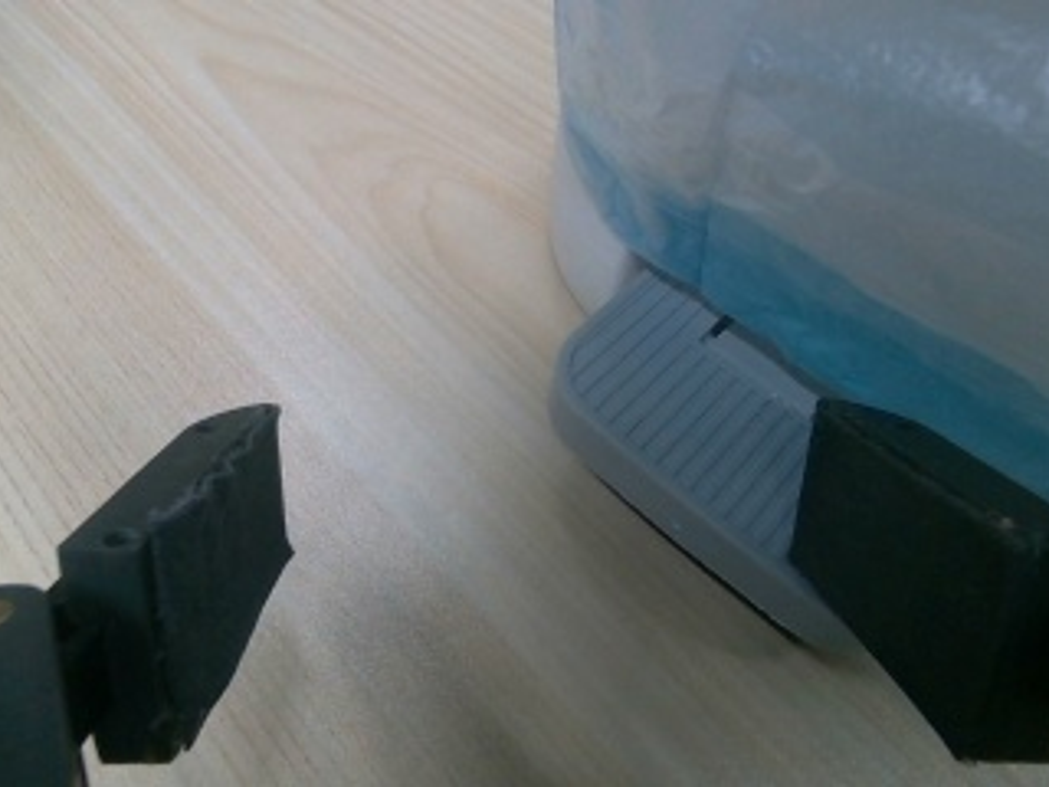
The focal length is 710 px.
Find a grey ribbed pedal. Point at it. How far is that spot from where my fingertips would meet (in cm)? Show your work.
Where the fingertips would meet: pixel (529, 448), depth: about 11.2 cm
Grey ribbed pedal: pixel (680, 411), depth: about 11.6 cm
Forward = object depth - fingertip depth = 11.6 - 11.2 = 0.4 cm
Right of the fingertips: about 2.5 cm
Down from the fingertips: about -0.6 cm
Straight-line distance = sqrt(forward^2 + right^2 + down^2) = sqrt(0.4^2 + 2.5^2 + (-0.6)^2) = 2.6 cm
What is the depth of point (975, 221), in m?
0.07
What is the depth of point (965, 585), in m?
0.07
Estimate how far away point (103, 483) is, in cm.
12.6
